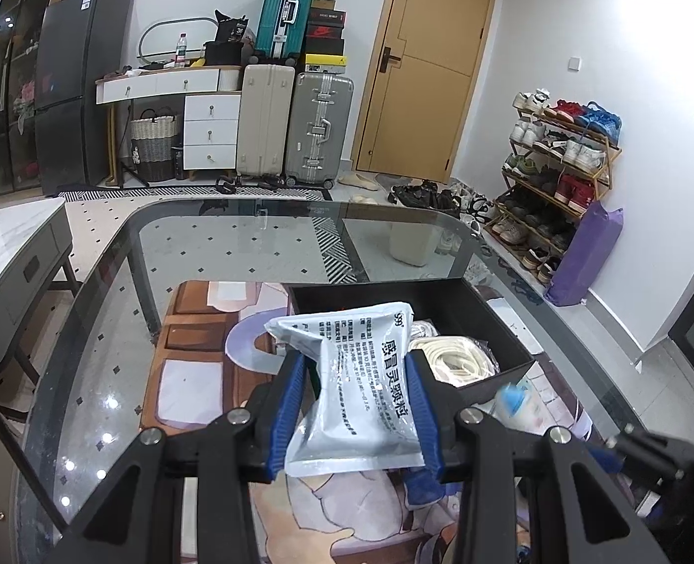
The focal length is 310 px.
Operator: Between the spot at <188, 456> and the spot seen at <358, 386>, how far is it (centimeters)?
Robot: Approximately 8 cm.
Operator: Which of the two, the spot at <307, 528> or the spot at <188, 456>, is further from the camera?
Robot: It would be the spot at <307, 528>.
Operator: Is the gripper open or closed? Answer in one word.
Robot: Closed
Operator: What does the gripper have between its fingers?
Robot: a white packet with printed text
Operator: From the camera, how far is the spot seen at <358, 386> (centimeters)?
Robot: 12 cm, roughly.
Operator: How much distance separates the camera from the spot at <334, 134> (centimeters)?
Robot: About 169 cm from the camera.
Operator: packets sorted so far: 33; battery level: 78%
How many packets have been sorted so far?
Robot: 33 packets
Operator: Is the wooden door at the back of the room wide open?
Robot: No, the wooden door is shut.
